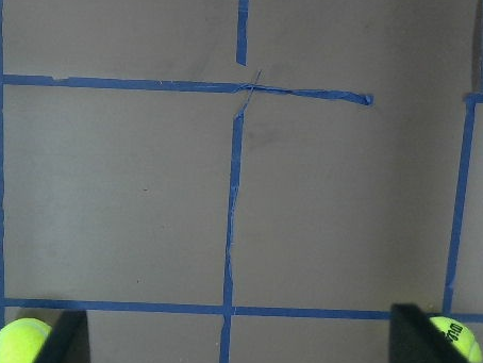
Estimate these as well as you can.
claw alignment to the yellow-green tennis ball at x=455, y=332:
Right: 246mm, down: 172mm
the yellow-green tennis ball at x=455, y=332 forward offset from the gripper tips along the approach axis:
326mm
